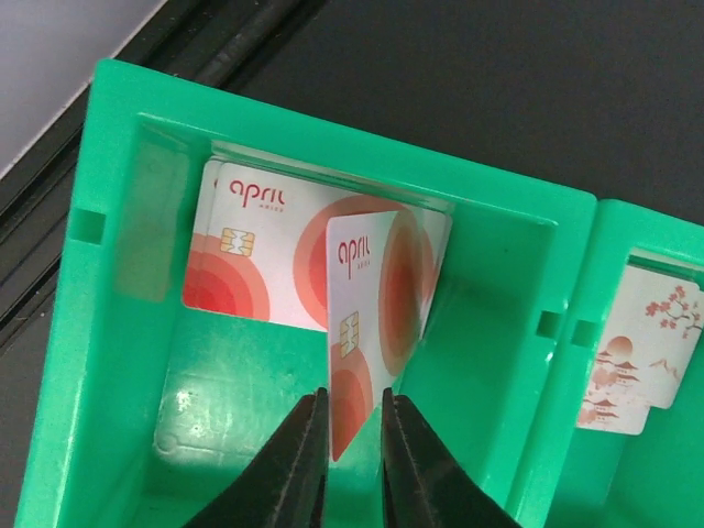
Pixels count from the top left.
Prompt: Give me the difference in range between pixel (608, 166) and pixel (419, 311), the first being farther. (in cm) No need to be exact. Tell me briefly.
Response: About 3 cm further away.

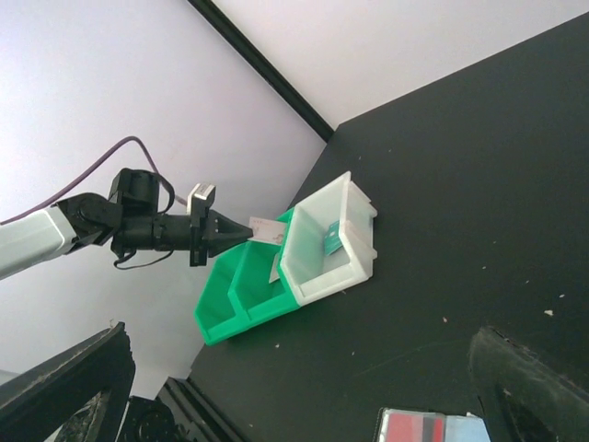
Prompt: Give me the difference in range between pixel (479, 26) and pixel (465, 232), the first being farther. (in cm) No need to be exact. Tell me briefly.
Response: About 19 cm further away.

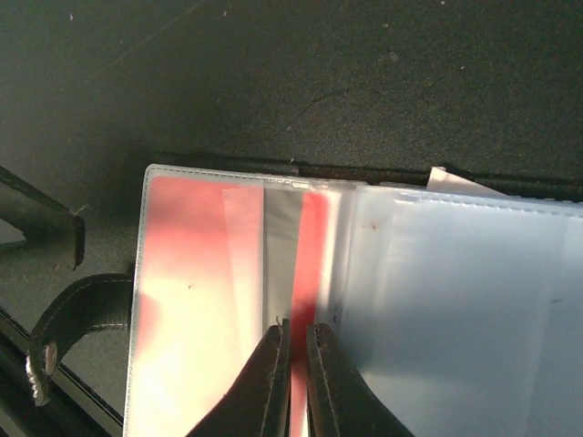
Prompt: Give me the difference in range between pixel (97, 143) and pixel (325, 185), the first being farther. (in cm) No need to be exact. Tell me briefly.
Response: About 4 cm further away.

